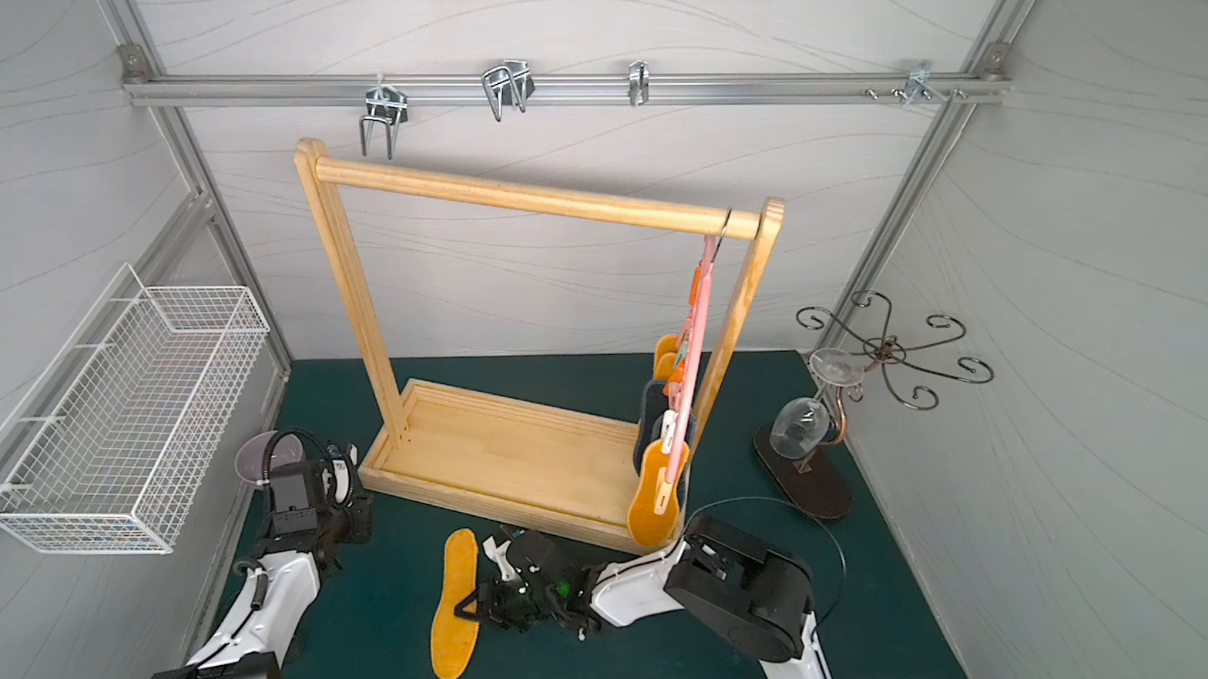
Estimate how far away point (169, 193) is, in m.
0.879
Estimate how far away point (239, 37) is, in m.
0.797
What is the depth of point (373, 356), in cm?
89.5
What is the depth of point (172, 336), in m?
0.820
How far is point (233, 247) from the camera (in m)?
1.018
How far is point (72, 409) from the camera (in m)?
0.650
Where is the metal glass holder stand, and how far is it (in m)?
(823, 477), 1.036 m
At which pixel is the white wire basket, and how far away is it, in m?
(116, 438), 0.703 m
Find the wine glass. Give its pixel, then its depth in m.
(800, 428), 0.870 m
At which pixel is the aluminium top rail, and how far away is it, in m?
(889, 87), 0.813 m
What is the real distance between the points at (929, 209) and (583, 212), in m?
0.710
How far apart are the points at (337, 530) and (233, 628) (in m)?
0.265
